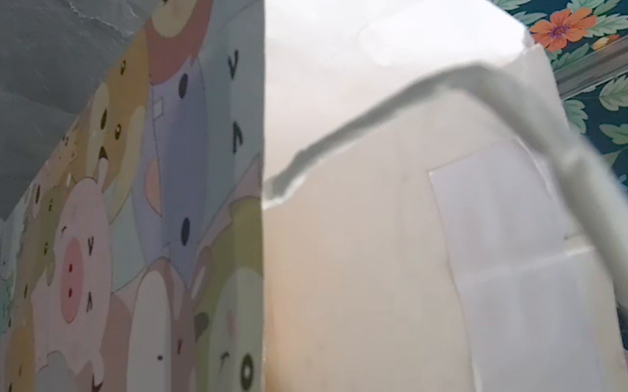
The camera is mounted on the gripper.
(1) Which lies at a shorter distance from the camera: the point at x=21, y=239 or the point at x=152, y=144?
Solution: the point at x=152, y=144
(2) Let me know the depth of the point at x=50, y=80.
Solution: about 354 millimeters
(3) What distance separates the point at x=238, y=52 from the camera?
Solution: about 103 millimeters
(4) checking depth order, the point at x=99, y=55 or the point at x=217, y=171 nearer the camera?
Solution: the point at x=217, y=171
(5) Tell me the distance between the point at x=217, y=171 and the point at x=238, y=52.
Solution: about 22 millimeters
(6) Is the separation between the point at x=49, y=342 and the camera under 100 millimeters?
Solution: no
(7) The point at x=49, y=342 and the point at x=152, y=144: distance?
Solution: about 101 millimeters
